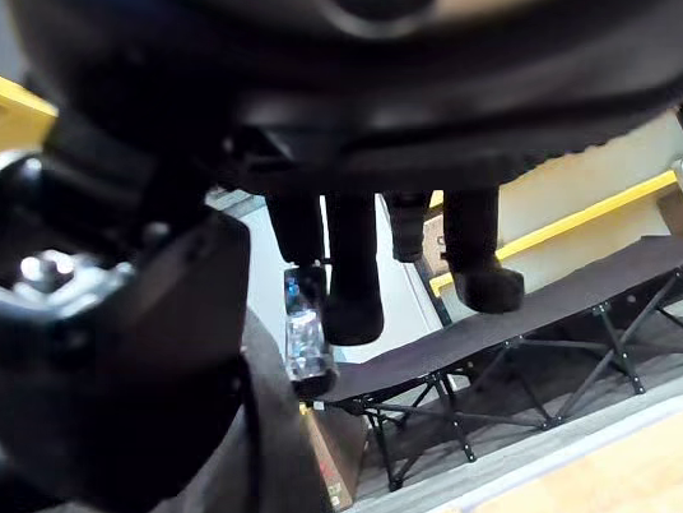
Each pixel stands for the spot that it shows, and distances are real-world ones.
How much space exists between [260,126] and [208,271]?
0.079 ft

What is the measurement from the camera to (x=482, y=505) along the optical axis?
30.6 cm

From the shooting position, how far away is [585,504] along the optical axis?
25.6 cm

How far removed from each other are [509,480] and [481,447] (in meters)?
1.326

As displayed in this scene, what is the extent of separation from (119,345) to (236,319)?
0.065 feet

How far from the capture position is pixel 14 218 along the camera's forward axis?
55 millimetres

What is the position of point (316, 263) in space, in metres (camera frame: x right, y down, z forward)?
(-0.007, 0.003, 0.120)

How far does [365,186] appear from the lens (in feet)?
0.207

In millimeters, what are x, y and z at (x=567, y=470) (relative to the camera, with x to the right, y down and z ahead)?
(187, 177, 300)

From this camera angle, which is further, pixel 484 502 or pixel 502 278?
pixel 484 502

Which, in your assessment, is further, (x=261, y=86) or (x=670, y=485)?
(x=670, y=485)

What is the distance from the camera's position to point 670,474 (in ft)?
0.803

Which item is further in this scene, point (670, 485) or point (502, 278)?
point (670, 485)

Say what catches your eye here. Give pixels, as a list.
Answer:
- folding cot [544, 336]

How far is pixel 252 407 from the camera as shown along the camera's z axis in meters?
0.067

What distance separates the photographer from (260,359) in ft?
0.242

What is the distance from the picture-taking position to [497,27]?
0.042 m

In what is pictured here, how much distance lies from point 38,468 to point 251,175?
53 mm
